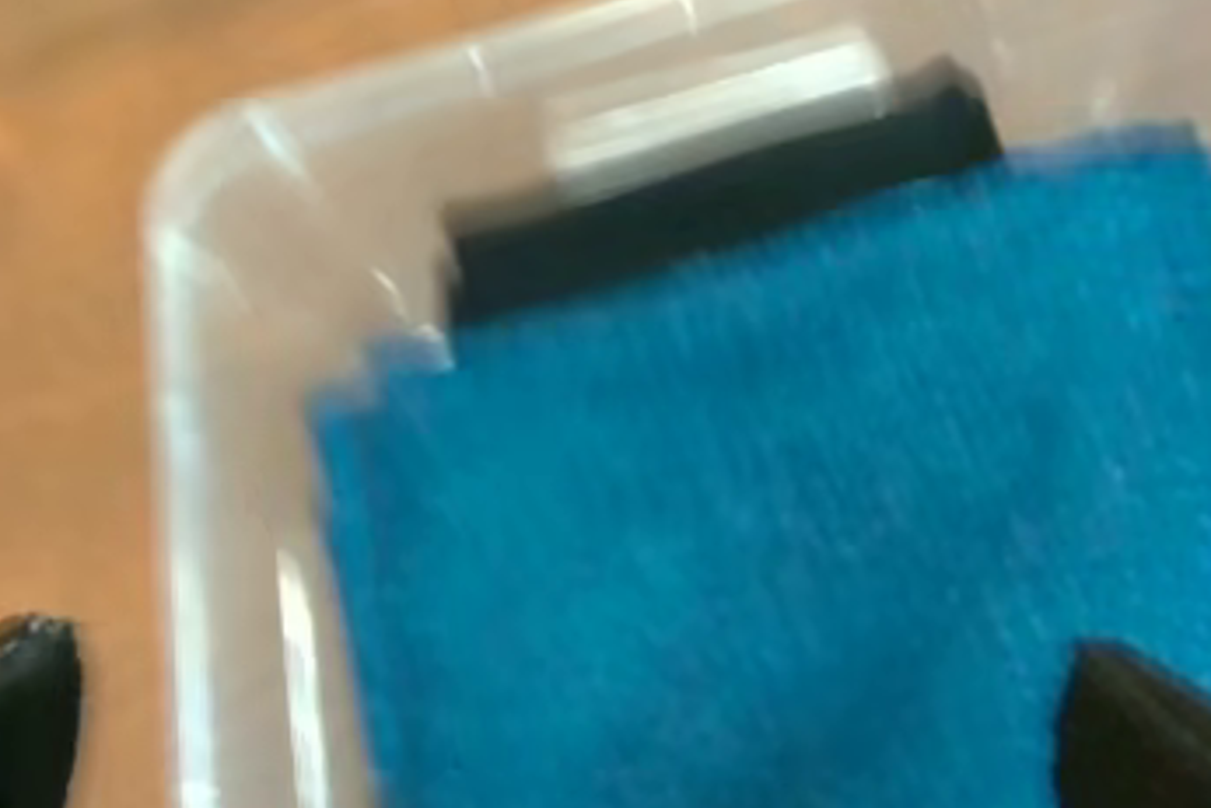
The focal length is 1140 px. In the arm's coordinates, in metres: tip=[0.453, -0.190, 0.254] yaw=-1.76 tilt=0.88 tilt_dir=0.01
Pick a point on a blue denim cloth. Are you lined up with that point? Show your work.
Blue denim cloth: at (761, 505)
Where the gripper would land if lowered vertically: (719, 731)
Gap right in the picture ≈ 0.011 m
Gap up in the picture ≈ 0.041 m
Picture right, in the arm's axes = (cos(yaw), sin(yaw)) = (cos(-1.76), sin(-1.76)) = (-0.188, -0.982)
Picture up, in the arm's axes = (-sin(yaw), cos(yaw)) = (0.982, -0.188)
Move = gap right · picture right + gap up · picture up = 0.011 · (-0.188, -0.982) + 0.041 · (0.982, -0.188) = (0.038, -0.019) m
Target = tip + move = (0.453, -0.190) + (0.038, -0.019) = (0.491, -0.209) m
Distance to move = √(0.038² + (-0.019)²) = 0.042 m
Lined up (within 0.02 m)? 0.042 ≥ 0.02, so no
